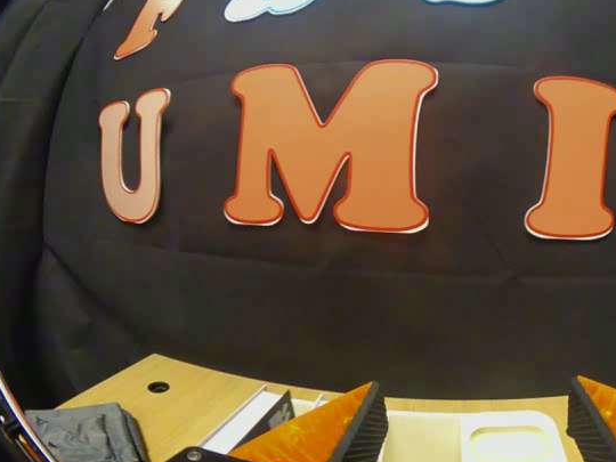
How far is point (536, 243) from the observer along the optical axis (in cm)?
48.0

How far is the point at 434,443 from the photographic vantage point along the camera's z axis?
1.050 feet

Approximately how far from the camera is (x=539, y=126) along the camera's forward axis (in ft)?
1.48

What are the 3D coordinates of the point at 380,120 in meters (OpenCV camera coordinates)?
(0.101, -0.191, 0.529)

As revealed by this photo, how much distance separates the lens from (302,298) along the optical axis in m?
0.65

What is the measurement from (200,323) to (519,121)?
2.490ft

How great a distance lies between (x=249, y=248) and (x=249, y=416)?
1.281 ft

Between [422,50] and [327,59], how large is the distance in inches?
6.17

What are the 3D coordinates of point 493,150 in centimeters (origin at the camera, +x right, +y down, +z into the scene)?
(26.8, -14.2, 48.2)

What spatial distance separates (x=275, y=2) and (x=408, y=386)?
869 mm

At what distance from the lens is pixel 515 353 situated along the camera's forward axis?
0.53 m

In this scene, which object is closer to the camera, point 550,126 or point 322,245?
point 550,126

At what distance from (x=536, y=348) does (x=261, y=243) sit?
52.7 centimetres

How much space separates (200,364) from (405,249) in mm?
592

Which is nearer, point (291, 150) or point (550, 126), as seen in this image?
point (550, 126)

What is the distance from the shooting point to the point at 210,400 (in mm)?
668

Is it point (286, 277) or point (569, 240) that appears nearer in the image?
point (569, 240)

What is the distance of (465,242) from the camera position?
52.0cm

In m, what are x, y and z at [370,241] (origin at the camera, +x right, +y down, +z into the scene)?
(0.098, 0.018, 0.572)

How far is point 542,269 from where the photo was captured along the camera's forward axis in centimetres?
48.4

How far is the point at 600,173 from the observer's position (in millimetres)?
423
